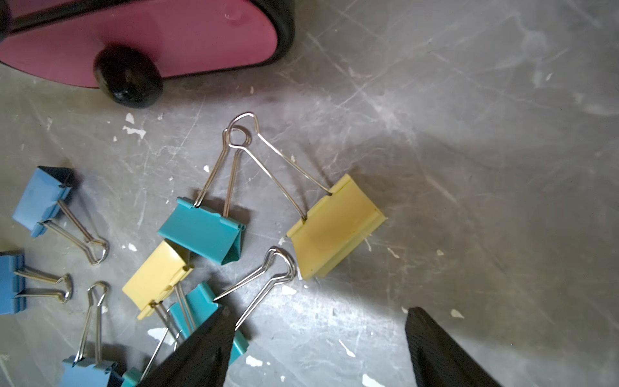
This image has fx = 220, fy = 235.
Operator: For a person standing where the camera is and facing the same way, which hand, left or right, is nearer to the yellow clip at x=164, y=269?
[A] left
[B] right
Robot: A
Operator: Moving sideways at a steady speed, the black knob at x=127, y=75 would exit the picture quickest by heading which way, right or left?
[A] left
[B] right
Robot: A
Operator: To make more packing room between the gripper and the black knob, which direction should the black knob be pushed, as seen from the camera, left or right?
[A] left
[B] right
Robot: A
